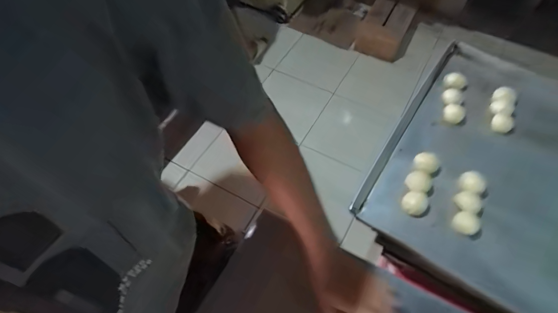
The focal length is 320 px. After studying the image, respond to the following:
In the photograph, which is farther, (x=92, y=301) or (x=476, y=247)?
(x=476, y=247)

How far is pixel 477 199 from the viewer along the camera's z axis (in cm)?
49.6

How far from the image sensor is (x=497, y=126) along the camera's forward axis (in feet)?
1.847

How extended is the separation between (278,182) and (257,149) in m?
0.053

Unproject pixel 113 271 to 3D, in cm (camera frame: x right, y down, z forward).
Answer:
(-14.3, 10.1, 29.2)

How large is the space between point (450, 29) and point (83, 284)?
2.799m

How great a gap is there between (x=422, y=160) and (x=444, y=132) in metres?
0.092

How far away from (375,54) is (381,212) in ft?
6.593

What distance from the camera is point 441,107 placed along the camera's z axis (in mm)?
586

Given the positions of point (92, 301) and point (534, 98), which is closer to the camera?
point (92, 301)

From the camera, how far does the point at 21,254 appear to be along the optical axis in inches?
8.01

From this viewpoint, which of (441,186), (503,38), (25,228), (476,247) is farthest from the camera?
(503,38)

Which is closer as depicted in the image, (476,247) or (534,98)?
(476,247)

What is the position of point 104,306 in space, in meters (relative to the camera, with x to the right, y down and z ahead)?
(-0.151, 0.131, 0.293)

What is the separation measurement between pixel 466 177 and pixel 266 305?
0.379 metres

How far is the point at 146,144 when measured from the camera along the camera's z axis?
0.977 feet

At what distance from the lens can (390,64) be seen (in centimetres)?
223.7

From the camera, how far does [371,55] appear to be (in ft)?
7.546

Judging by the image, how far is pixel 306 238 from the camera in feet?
1.432

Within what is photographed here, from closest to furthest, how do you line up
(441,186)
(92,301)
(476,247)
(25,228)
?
(25,228) < (92,301) < (476,247) < (441,186)

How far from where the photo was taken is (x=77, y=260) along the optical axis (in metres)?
0.248

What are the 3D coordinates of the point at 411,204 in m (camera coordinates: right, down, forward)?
(0.212, 0.077, 0.495)

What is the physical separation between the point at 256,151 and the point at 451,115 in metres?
0.399
